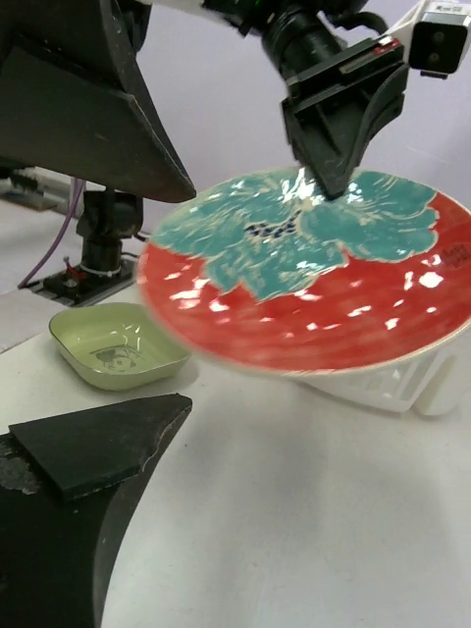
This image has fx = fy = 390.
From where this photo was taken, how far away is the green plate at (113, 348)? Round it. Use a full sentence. The green plate at (113, 348) appears at a camera distance of 0.46m.
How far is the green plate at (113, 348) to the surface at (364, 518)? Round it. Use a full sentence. The green plate at (113, 348) and the surface at (364, 518) are 0.32m apart.
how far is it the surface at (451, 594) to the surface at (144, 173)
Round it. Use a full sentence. The surface at (451, 594) and the surface at (144, 173) sit about 0.36m from each other.
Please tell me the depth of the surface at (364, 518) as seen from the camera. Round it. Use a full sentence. From where the picture was taken, the surface at (364, 518) is about 0.33m away.
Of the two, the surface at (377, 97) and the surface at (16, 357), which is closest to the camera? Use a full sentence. Looking at the surface at (377, 97) and the surface at (16, 357), what sits nearer the lens is the surface at (377, 97).
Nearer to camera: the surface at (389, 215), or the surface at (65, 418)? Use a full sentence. Comparing the surface at (389, 215) and the surface at (65, 418), the smaller distance from the camera belongs to the surface at (65, 418).
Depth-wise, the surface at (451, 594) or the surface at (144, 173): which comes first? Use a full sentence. Of the surface at (451, 594) and the surface at (144, 173), the shallower in depth is the surface at (144, 173).
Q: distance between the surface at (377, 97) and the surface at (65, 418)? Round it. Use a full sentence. A straight line from the surface at (377, 97) to the surface at (65, 418) would be 0.32m long.
